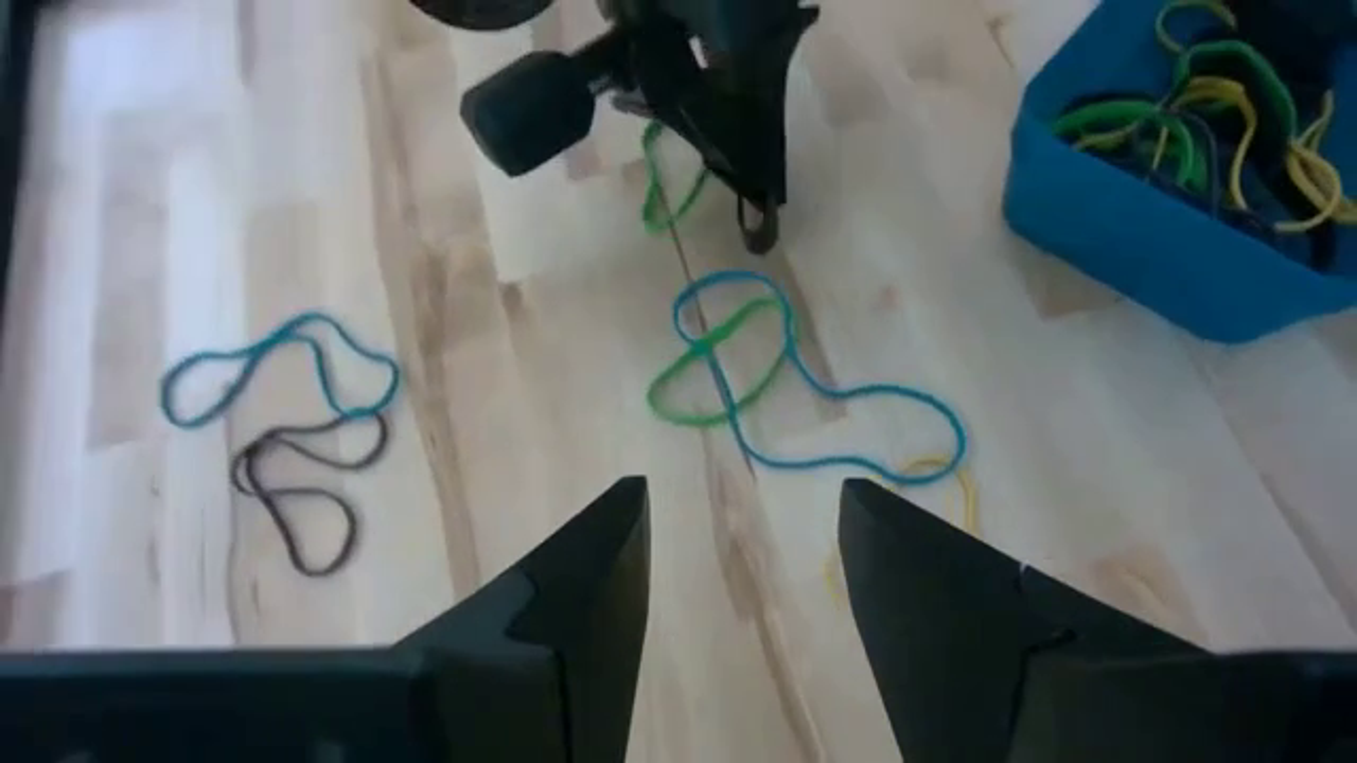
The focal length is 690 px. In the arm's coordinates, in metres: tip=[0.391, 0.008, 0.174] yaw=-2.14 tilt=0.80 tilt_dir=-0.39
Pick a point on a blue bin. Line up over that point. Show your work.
Blue bin: pixel (1203, 274)
Spot straight below the gripper: (795, 622)
Offset right in the picture ≈ 0.151 m
Offset up in the picture ≈ 0.106 m
Picture right, in the arm's axes = (cos(yaw), sin(yaw)) = (cos(-2.14), sin(-2.14)) = (-0.539, -0.842)
Picture up, in the arm's axes = (-sin(yaw), cos(yaw)) = (0.842, -0.539)
Move = offset right * picture right + offset up * picture up = 0.151 * (-0.539, -0.842) + 0.106 * (0.842, -0.539) = (0.008, -0.184) m
New position = tip + move = (0.391, 0.008) + (0.008, -0.184) = (0.399, -0.176) m
Length of the move = sqrt(0.008^2 + (-0.184)^2) = 0.184 m
Lined up to begin with (within 0.02 m)? 0.184 >= 0.02, so no
